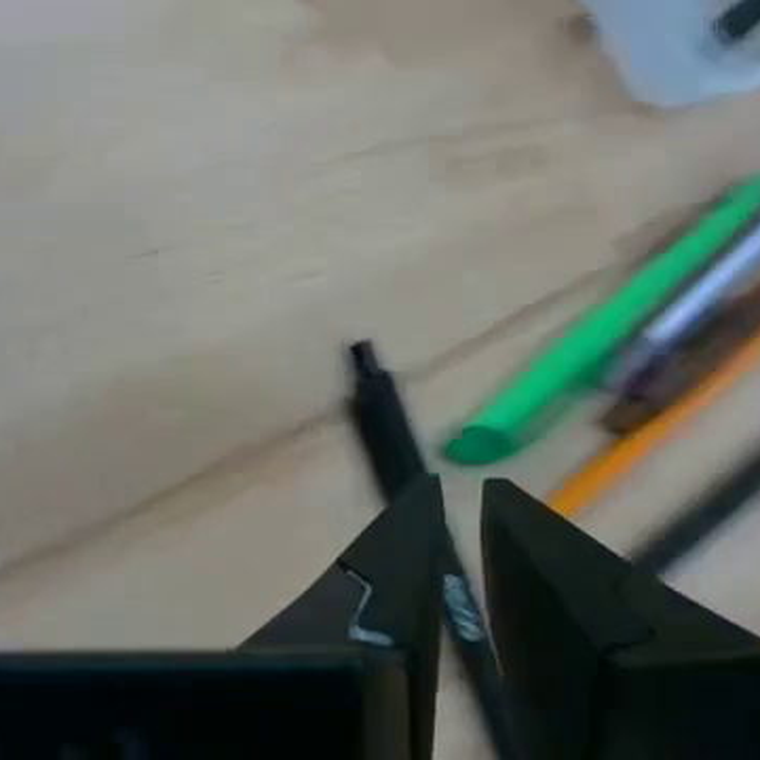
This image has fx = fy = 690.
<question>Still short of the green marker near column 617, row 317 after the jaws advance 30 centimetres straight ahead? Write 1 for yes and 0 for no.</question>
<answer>0</answer>
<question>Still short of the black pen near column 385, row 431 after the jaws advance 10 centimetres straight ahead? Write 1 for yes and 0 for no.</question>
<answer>0</answer>
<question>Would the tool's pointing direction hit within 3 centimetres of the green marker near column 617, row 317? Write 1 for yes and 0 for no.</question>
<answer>0</answer>
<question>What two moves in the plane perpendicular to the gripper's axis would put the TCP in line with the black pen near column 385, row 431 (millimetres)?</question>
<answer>Left by 15 millimetres, then down by 23 millimetres</answer>
